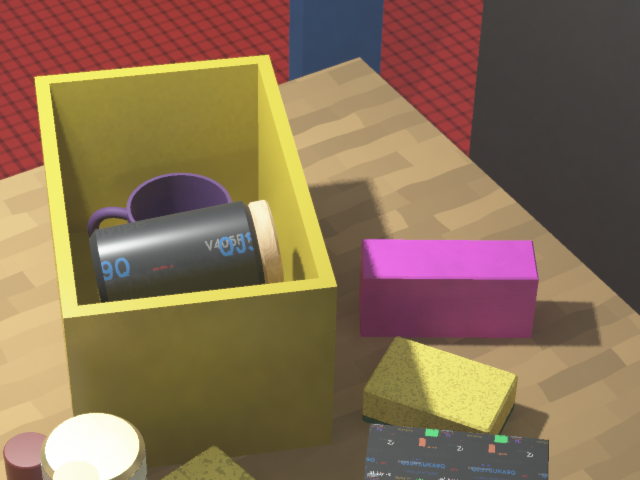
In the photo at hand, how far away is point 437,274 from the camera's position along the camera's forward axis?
1.44 m

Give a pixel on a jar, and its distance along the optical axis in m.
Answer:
[188,252], 1.324 m

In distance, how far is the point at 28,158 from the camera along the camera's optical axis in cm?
308.3

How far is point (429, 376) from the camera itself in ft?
4.59

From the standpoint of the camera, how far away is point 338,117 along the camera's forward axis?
5.642 ft

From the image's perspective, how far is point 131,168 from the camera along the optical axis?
5.052 ft

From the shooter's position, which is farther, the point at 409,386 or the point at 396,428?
the point at 409,386

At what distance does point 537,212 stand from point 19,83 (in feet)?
5.17

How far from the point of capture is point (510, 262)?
145.6 cm

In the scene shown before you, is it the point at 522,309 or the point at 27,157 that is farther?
the point at 27,157

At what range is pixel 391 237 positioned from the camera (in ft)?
5.20

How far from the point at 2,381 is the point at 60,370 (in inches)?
1.89

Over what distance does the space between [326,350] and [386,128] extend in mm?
436

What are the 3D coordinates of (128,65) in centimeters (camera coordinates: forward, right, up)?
(330.3, -36.2, 33.0)

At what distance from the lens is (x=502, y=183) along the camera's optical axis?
77.22 inches

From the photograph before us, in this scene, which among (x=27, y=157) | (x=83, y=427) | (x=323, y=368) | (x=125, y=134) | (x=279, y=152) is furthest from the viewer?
(x=27, y=157)

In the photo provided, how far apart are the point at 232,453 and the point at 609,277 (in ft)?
1.99

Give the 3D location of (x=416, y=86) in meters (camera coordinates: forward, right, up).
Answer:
(3.269, 0.181, 0.287)
